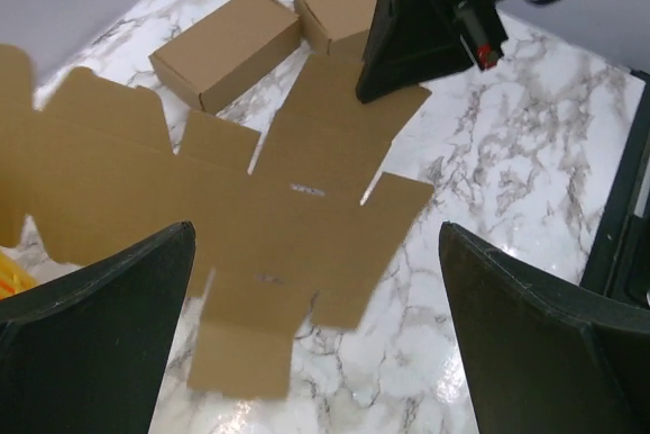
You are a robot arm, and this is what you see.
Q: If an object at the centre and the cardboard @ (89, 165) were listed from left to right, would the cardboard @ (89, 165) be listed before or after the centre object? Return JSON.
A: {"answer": "before"}
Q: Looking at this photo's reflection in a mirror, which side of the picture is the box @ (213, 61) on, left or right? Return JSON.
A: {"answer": "right"}
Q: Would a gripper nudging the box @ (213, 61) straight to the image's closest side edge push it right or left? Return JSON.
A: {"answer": "left"}
